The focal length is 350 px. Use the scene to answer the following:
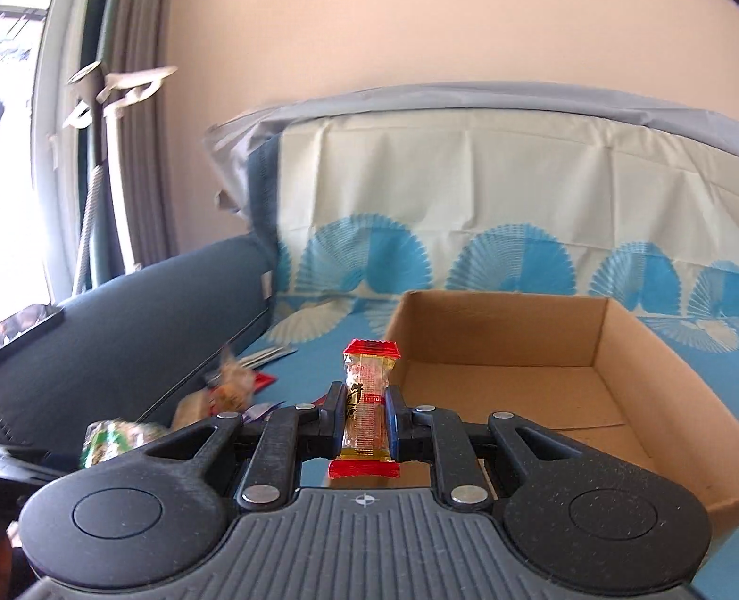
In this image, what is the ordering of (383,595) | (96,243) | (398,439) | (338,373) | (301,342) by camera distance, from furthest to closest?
(96,243)
(301,342)
(338,373)
(398,439)
(383,595)

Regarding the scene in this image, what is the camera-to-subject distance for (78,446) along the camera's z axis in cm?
23.5

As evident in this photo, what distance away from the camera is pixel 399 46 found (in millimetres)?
726

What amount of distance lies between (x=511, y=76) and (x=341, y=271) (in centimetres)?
64.9

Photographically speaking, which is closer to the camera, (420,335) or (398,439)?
(398,439)

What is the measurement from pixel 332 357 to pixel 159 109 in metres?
0.973

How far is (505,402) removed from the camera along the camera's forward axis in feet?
1.220

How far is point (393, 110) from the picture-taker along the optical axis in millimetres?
662

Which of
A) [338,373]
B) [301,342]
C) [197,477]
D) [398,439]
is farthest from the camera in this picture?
[301,342]

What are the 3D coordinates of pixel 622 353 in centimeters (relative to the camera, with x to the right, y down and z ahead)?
(30.4, 6.2, 33.9)

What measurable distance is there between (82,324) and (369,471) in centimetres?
37.6

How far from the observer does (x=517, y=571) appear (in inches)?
1.41

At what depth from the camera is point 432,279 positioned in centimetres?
65.4

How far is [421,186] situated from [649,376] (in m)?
0.521

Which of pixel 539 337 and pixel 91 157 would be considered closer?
pixel 539 337

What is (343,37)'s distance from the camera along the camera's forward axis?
0.741 m

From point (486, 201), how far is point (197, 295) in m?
0.537

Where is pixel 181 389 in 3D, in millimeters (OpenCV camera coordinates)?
(-255, 120, 417)

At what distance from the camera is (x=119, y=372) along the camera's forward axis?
0.311 meters

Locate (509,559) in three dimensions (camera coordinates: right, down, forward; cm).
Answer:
(2.1, 3.8, 3.8)

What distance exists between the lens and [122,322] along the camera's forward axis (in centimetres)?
34.1

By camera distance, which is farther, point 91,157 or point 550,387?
point 91,157

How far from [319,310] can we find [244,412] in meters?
0.292
